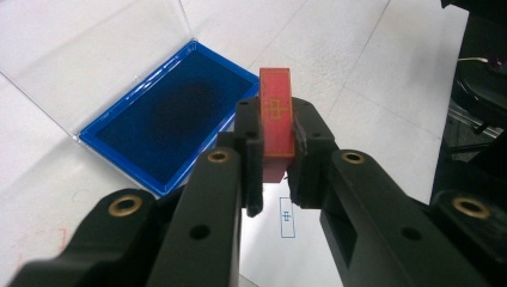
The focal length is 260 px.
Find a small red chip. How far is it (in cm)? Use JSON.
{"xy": [275, 98], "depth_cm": 10.2}
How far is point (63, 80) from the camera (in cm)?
22.3
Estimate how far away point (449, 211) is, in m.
0.061
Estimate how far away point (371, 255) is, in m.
0.056
